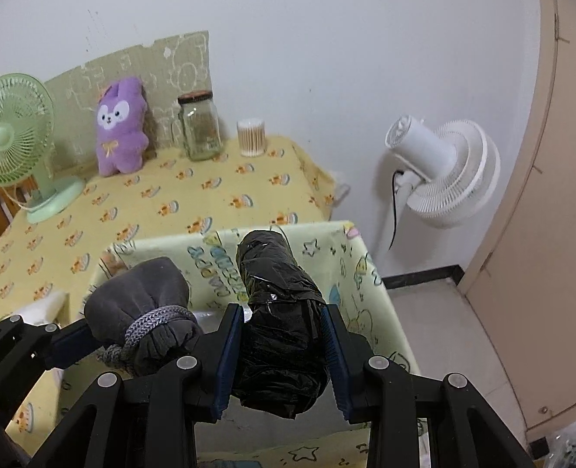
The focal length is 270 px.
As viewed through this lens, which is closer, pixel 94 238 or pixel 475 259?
pixel 94 238

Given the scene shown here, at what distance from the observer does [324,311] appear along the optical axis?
0.361 feet

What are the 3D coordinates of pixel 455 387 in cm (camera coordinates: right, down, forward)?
(5.2, 4.6, 6.0)

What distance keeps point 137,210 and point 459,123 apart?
2.415 feet

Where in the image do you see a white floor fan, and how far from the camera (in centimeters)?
(445,169), 52.1 centimeters

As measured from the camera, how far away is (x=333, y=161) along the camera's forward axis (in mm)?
705

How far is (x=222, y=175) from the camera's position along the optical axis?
470 mm

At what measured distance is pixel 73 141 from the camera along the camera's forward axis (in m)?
0.52

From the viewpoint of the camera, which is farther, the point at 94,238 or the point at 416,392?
the point at 94,238

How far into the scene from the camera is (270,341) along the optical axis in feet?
0.33

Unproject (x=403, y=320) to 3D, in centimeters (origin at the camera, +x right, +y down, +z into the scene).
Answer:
(50.2, 36.8, 104.2)

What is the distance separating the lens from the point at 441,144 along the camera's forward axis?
1.670ft

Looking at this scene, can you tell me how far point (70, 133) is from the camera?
19.77 inches

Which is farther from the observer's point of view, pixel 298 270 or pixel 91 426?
pixel 298 270

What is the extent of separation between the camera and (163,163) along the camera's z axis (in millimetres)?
533

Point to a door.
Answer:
[566, 208]

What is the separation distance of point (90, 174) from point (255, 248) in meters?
0.63

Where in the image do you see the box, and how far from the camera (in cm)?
[371, 294], 15.6 cm

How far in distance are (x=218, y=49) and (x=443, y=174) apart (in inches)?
22.71

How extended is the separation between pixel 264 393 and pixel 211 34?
2.096ft
